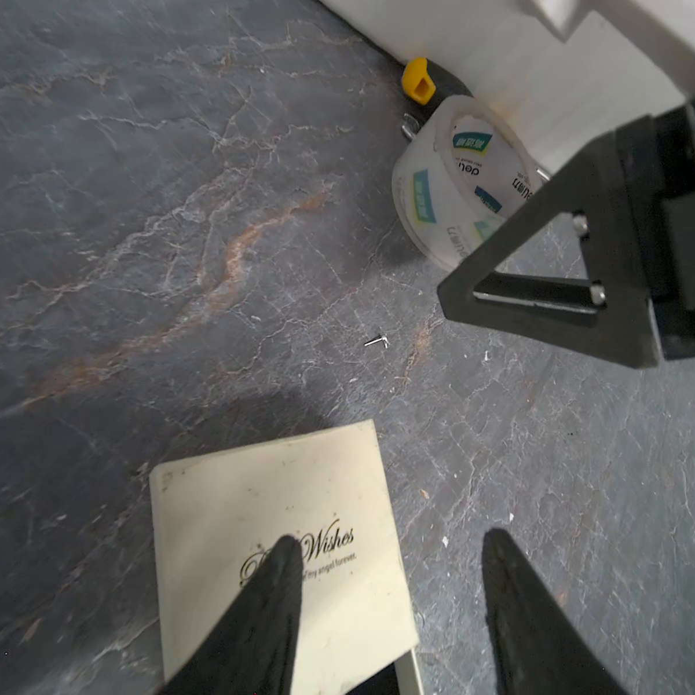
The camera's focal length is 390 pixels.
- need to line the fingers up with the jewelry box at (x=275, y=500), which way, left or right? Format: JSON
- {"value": "left"}
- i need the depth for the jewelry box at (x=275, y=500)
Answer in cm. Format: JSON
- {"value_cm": 13.1}
